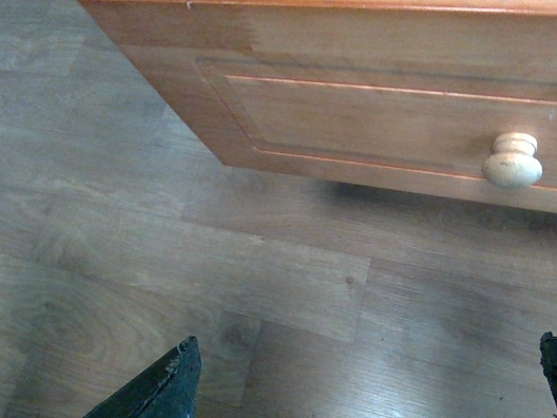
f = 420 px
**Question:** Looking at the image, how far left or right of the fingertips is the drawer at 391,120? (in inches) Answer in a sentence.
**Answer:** The lateral move that lines the hand up with the drawer at 391,120 is 0.8 in to the right.

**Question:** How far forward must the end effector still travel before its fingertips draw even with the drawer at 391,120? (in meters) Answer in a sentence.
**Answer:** Depth-wise, along the approach, the drawer at 391,120 lies in front of the fingers by 0.124 m.

